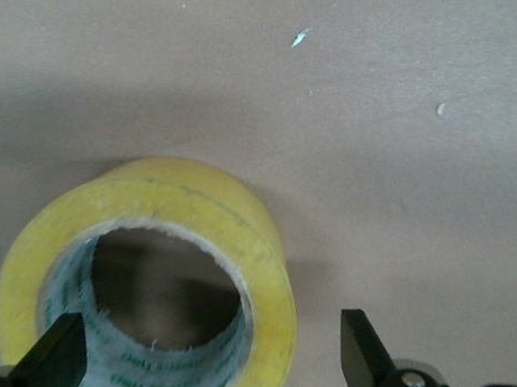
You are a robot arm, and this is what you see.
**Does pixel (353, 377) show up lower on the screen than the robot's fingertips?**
Yes.

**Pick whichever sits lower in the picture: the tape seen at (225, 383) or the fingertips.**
The tape seen at (225, 383).

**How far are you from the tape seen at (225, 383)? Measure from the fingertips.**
24 millimetres.

